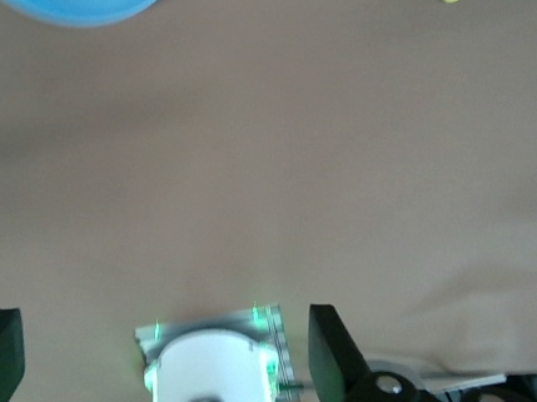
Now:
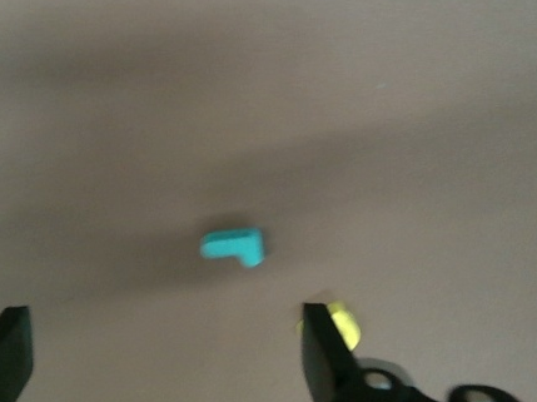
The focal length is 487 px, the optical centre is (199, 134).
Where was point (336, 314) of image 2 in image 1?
out of view
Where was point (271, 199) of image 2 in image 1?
out of view
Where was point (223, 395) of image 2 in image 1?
[383, 32]
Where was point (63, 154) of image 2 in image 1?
out of view
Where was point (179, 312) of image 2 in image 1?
out of view
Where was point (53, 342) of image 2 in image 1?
out of view
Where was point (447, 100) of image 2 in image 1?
out of view
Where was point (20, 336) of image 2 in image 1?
on the gripper
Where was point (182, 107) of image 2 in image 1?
out of view
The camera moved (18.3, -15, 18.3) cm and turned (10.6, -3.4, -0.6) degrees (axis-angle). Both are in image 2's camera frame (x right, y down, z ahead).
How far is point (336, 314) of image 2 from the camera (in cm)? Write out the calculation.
Same point in image 1: out of view, so can't triangulate
Depth by eye ≈ 23.7 cm
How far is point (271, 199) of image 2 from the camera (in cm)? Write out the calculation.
Same point in image 1: out of view, so can't triangulate
Depth by eye ≈ 21.9 cm
